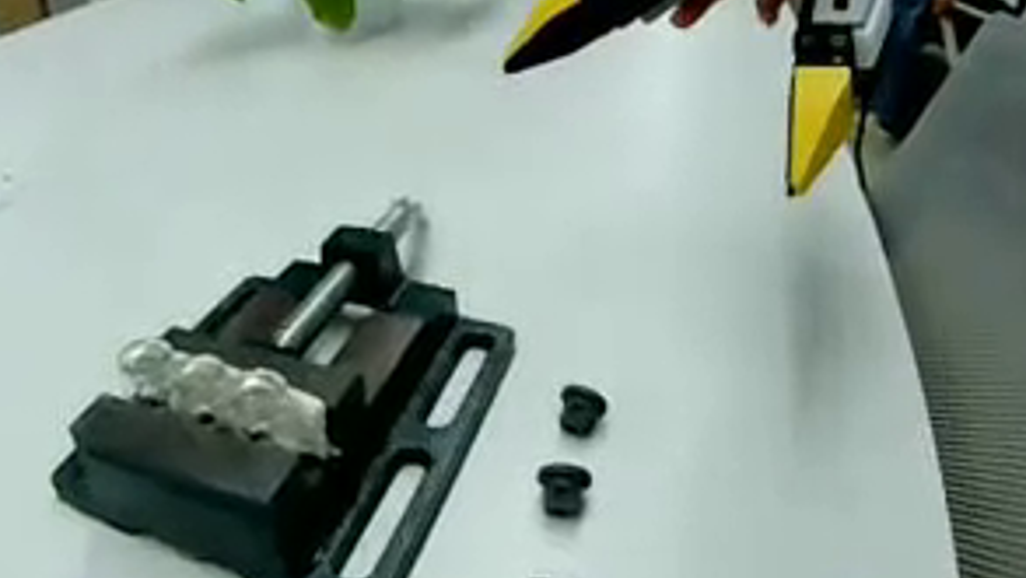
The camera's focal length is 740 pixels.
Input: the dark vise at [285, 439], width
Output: 11.5 cm
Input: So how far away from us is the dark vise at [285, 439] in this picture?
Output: 22.1 cm
